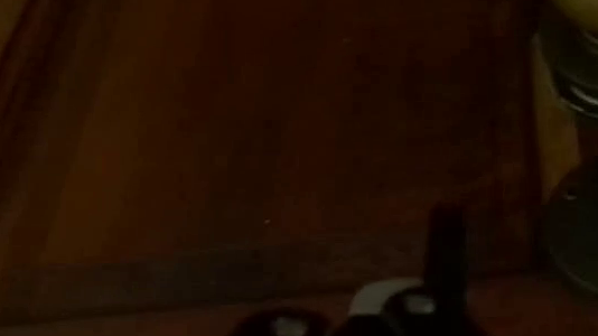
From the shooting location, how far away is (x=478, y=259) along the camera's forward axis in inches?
12.77

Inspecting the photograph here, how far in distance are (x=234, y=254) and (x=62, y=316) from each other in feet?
0.253

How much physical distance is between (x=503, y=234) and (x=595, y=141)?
2.09 inches

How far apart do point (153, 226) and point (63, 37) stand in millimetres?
159

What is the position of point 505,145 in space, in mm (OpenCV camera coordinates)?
(90, -10, 352)

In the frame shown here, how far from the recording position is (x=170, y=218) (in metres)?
0.393

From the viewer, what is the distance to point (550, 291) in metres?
0.290

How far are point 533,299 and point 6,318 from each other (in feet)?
0.759

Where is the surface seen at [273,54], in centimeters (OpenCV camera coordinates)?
(-1.2, -5.9, 43.6)

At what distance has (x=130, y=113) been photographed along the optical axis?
17.45 inches

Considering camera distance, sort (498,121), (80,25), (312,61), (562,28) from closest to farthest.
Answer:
(562,28) < (498,121) < (312,61) < (80,25)

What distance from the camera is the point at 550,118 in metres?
0.338

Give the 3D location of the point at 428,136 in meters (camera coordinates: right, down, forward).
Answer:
(0.059, -0.015, 0.370)

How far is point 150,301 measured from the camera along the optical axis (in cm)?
37.0

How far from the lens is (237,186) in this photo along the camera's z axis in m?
0.391

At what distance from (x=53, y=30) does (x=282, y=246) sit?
0.728ft

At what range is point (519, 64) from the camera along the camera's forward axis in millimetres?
376

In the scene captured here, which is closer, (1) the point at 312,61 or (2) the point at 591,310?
(2) the point at 591,310

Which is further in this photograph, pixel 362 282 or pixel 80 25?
pixel 80 25

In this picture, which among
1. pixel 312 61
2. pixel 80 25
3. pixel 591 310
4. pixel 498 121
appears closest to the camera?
pixel 591 310

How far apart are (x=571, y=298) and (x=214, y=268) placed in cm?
15.7

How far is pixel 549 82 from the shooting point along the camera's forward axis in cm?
34.6

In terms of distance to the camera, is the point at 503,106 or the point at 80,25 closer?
the point at 503,106
